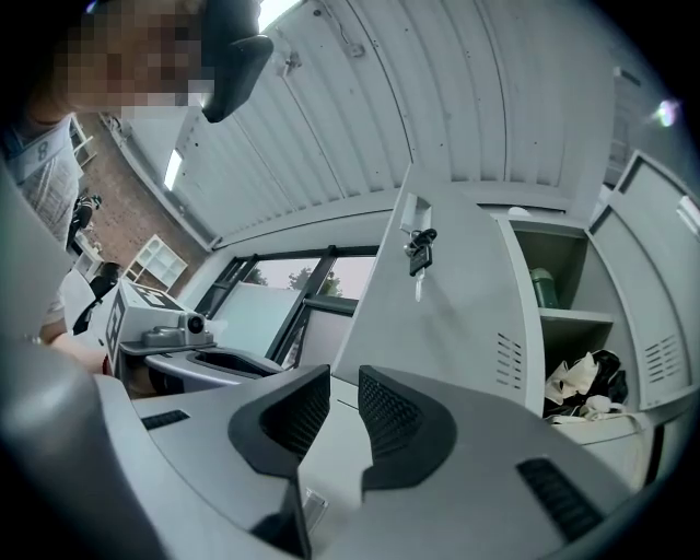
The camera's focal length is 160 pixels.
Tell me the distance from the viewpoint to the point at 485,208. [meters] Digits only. 0.923
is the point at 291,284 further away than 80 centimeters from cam Yes
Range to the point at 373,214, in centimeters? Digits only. 135.8
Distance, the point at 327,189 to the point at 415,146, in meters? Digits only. 0.925
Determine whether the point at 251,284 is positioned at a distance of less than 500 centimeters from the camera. Yes
